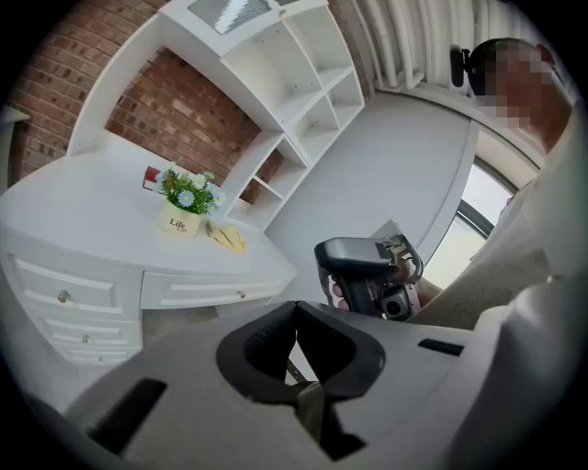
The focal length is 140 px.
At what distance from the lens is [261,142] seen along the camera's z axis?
0.648 metres

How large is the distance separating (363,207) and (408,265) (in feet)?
2.718

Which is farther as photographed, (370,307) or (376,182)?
(376,182)

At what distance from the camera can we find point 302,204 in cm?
108.6

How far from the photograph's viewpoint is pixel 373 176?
871mm

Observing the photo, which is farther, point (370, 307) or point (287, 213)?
point (287, 213)

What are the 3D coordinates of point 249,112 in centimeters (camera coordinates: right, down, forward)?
(-23.4, -62.5, 55.8)

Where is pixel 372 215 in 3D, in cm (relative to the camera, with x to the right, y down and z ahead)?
(50.6, -12.1, 83.2)

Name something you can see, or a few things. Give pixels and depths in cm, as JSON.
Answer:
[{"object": "yellow cloth", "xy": [228, 238], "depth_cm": 47.8}, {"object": "cream pot", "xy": [180, 222], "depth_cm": 29.8}]

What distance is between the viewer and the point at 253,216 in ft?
3.063

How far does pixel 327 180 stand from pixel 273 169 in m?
0.432

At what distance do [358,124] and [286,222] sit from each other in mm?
1121

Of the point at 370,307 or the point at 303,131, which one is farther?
the point at 303,131

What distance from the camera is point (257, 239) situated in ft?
2.390

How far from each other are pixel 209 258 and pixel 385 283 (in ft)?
1.333

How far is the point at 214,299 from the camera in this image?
0.382 metres

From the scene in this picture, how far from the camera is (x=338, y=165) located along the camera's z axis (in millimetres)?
1013

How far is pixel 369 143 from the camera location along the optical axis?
3.031 ft
